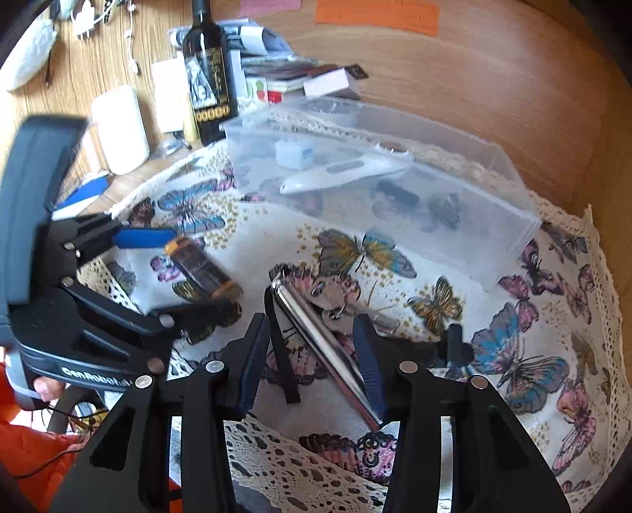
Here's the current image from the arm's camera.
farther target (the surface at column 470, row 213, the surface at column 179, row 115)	the surface at column 179, row 115
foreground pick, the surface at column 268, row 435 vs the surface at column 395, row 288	the surface at column 268, row 435
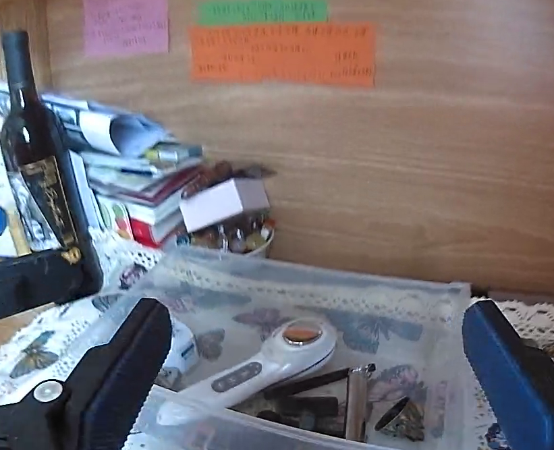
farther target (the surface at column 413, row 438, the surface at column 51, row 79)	the surface at column 51, row 79
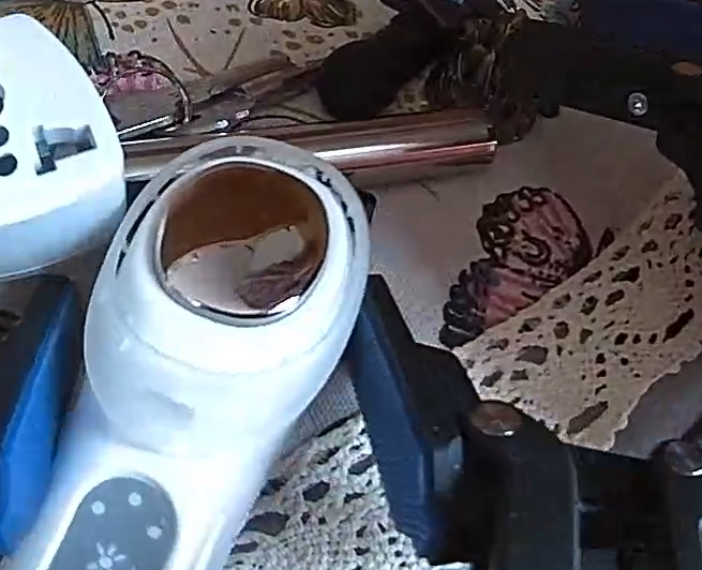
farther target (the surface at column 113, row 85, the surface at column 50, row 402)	the surface at column 113, row 85
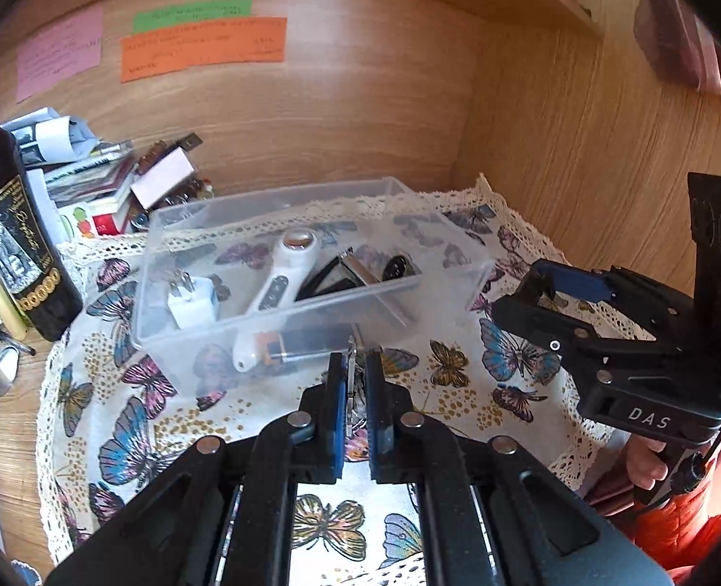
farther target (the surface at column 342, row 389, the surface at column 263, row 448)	the surface at column 342, row 389
